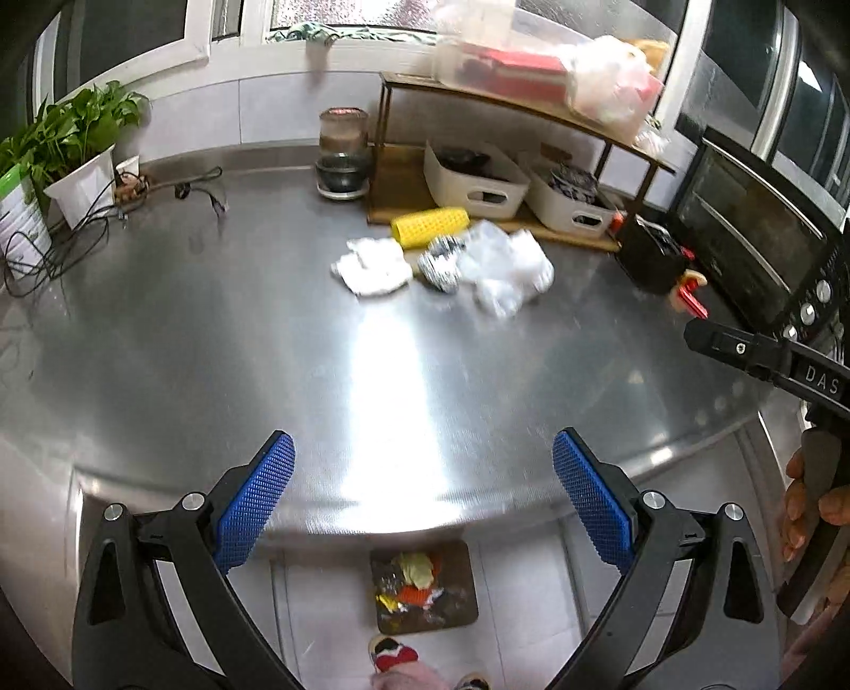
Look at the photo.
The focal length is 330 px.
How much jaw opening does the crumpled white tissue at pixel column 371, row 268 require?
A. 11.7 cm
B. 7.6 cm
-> B.
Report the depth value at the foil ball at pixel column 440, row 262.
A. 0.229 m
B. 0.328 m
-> B.
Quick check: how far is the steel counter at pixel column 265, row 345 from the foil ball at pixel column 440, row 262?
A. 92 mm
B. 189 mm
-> B.
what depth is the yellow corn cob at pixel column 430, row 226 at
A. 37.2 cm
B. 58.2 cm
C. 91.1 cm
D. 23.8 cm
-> A.
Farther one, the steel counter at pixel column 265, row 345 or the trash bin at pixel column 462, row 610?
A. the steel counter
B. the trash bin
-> B.
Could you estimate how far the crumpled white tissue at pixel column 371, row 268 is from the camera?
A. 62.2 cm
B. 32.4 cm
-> B.
